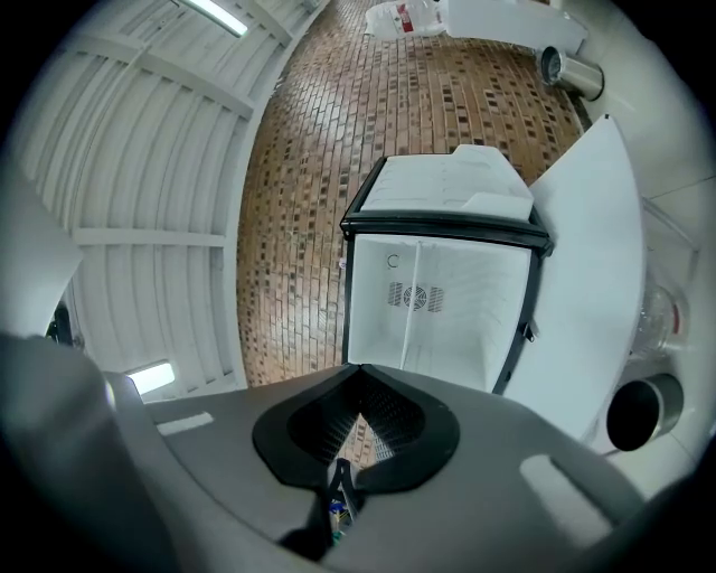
### What's the depth of the surface at (257,332) in this frame?
[a] 119.5 cm
[b] 228.7 cm
[c] 32.6 cm
[d] 62.4 cm
[a]

### Need to know the nearer one: the surface at (367,170) or the surface at (503,285).
[a] the surface at (367,170)
[b] the surface at (503,285)
[b]

### Is the surface at (231,177) or is the surface at (280,141) the farther one from the camera?
[a] the surface at (231,177)
[b] the surface at (280,141)
[a]

### The surface at (496,358) and the surface at (336,155): which is further from the camera?
[a] the surface at (496,358)
[b] the surface at (336,155)
[b]

